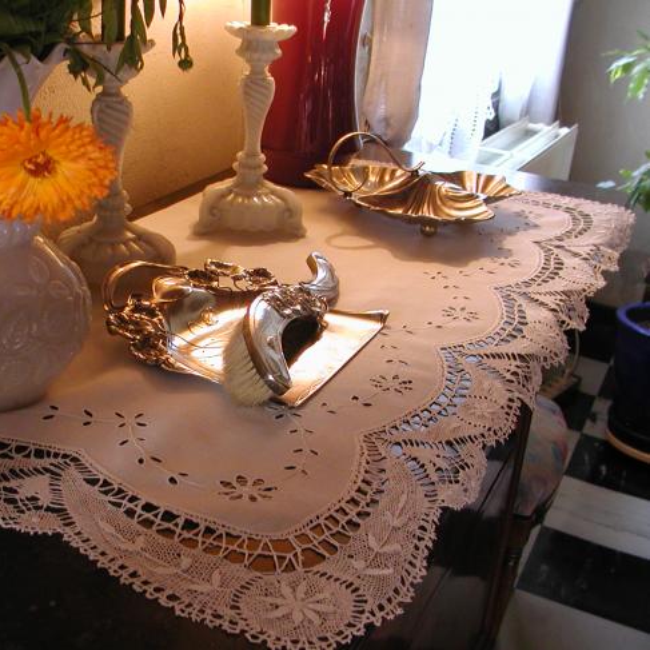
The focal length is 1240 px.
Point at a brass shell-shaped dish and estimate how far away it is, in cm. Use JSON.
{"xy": [413, 188], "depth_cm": 116.5}
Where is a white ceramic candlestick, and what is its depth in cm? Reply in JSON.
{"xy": [114, 207], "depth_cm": 99.4}
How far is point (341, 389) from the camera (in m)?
0.88
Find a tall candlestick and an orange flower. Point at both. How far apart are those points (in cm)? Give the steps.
Tall candlestick: pixel (250, 164), depth ≈ 111.2 cm
Orange flower: pixel (39, 167), depth ≈ 74.8 cm
Difference across the image ≈ 14.6 cm
Depth difference = 111.2 - 74.8 = 36.4 cm
Total distance = √(difference across the image² + depth difference²) = √(14.6² + 36.4²) = 39.2 cm
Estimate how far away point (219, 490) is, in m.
0.79
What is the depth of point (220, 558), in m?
0.74
